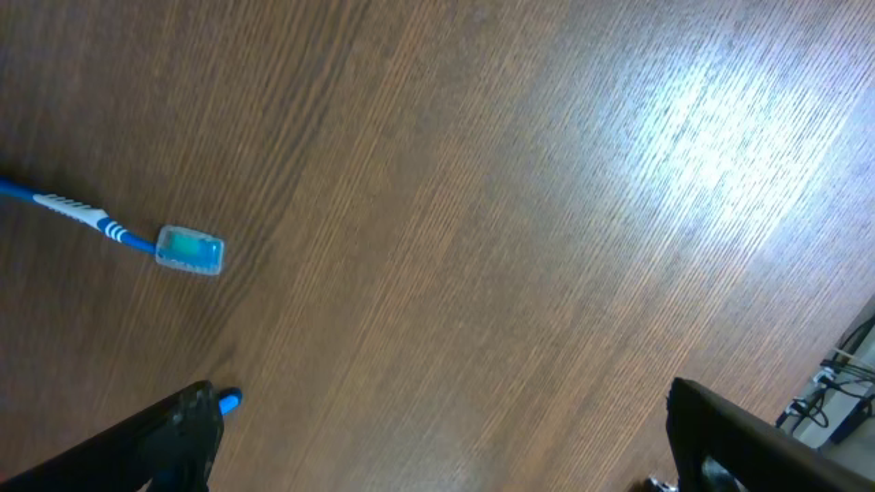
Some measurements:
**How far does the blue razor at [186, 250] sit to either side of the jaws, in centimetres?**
Left by 15.2 cm.

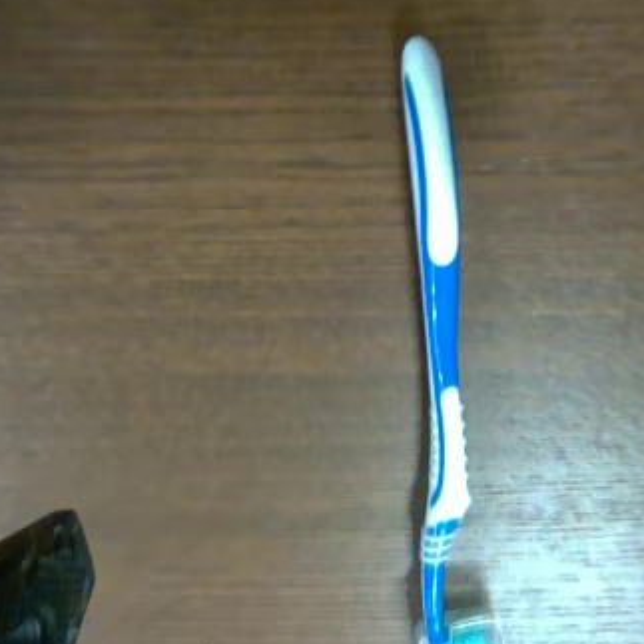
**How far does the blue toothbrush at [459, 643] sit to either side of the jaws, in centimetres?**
Right by 1.7 cm.

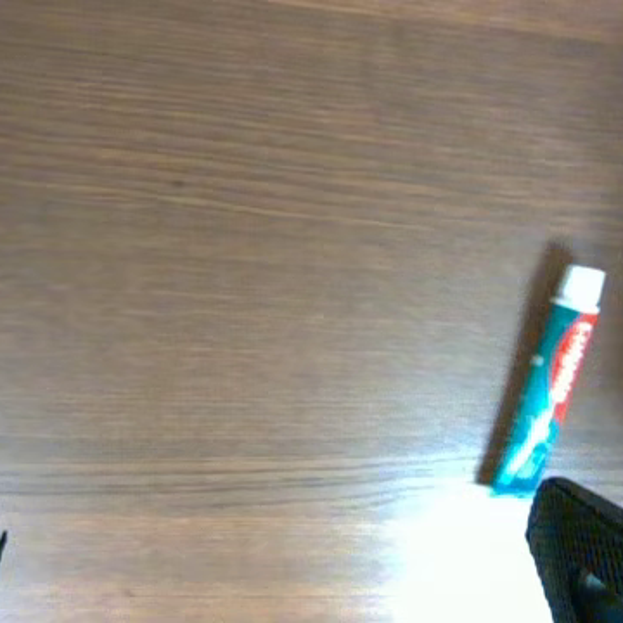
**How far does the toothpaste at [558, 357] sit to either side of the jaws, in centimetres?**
Right by 16.1 cm.

